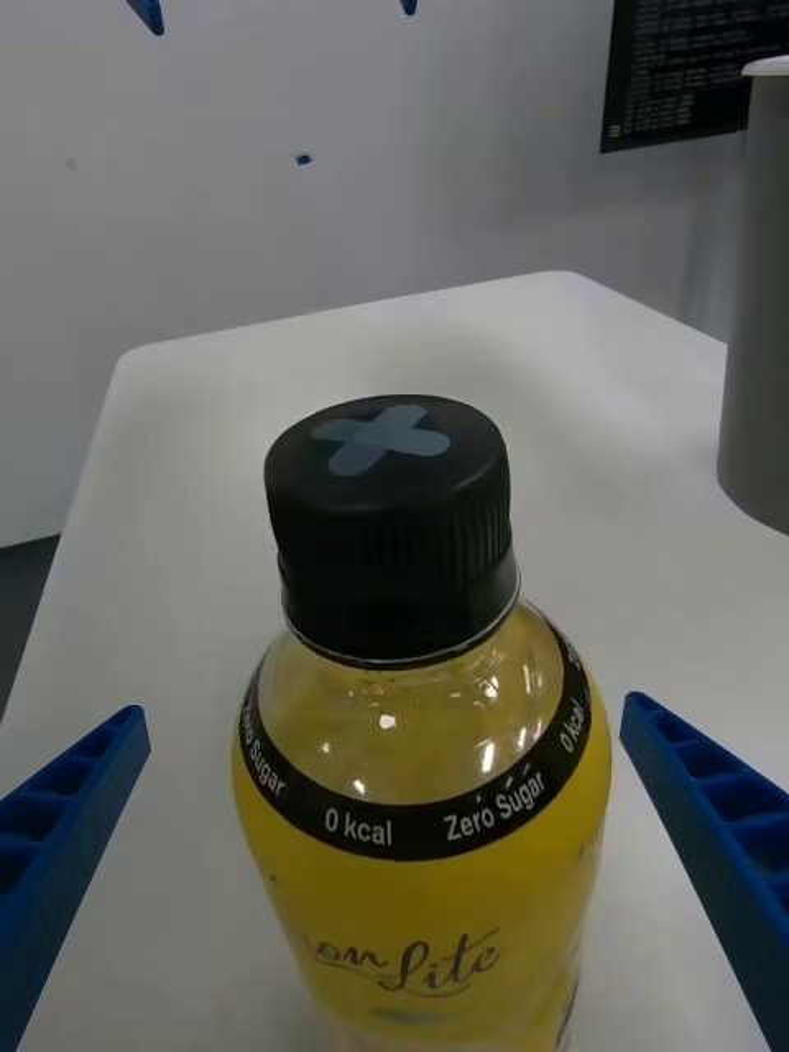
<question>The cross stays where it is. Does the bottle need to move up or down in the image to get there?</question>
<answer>up</answer>
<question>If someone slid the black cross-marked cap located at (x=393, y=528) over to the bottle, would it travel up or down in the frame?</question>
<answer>down</answer>
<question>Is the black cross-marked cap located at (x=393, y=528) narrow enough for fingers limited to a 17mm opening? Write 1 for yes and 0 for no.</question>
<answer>0</answer>
